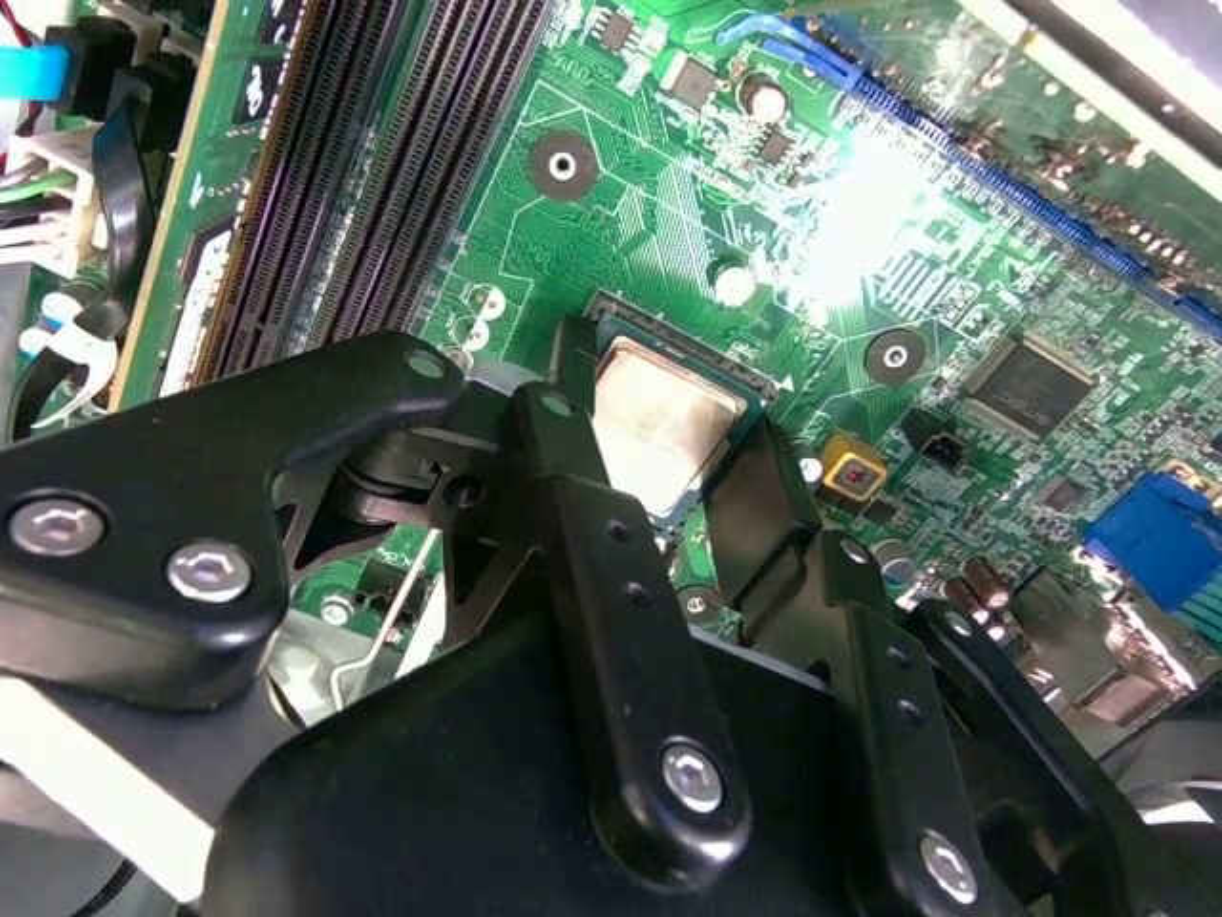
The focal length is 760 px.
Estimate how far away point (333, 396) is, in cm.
9.2
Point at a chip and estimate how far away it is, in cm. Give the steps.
Position in the image: (1024, 383)
Edges: (1001, 421), (1055, 351)
Apparent span = sqrt((1055 - 1001)^2 + (421 - 351)^2) = 88 px
Physical span ≈ 1.7 cm
Distance = focal length * physical span / apparent span = 760 * 1.7 / 88 = 14.7 cm
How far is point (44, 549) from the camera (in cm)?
5.9
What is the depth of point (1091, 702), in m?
0.156
